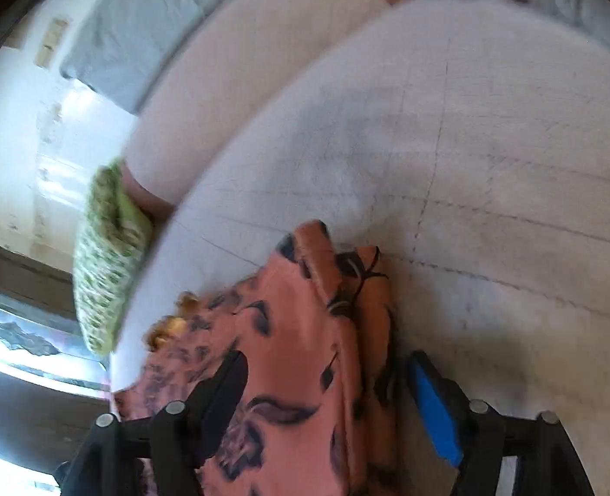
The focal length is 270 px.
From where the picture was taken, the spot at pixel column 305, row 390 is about 12.2 centimeters away.
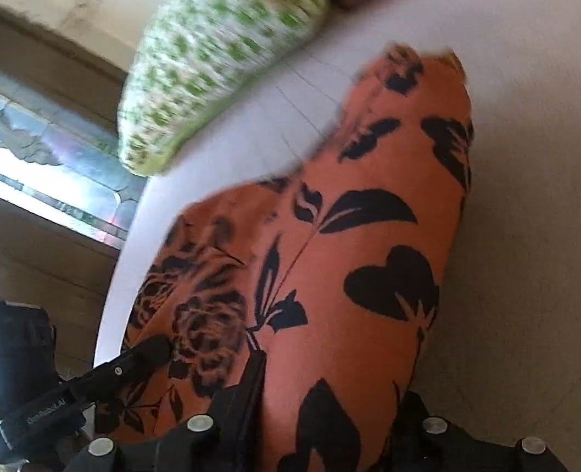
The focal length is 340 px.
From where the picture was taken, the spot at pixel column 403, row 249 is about 9.4 centimeters away.
